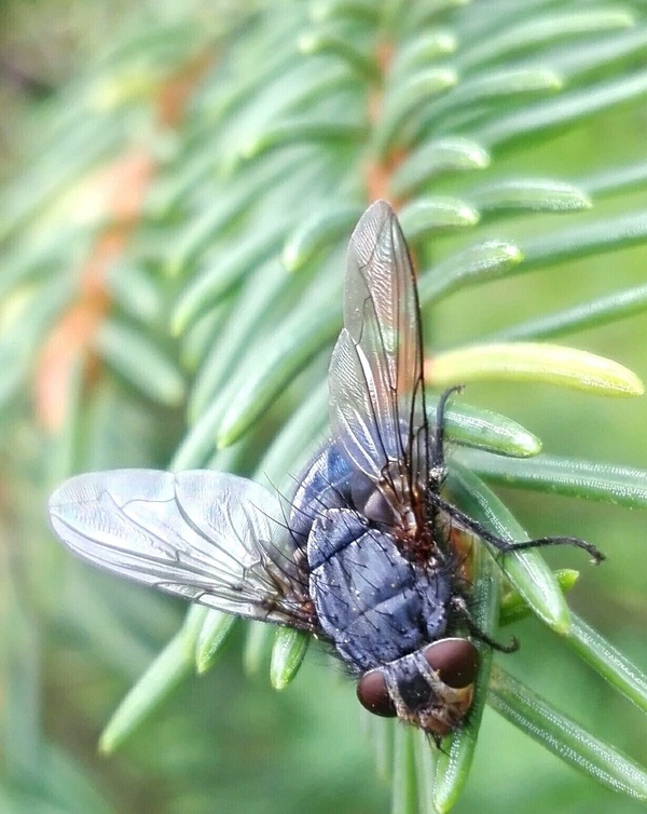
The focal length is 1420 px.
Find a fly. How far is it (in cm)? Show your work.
Location: (334, 516)
Opposite edges: (360, 702), (377, 201)
Size in the image = √((377 − 360)² + (702 − 201)²) = 501 px
Physical size ≈ 1.4 cm
Depth = focal length × physical size / size in the image = 1420 × 1.4 / 501 = 4.0 cm
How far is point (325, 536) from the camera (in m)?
0.042
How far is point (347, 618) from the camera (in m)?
0.040
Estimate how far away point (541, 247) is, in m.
0.041
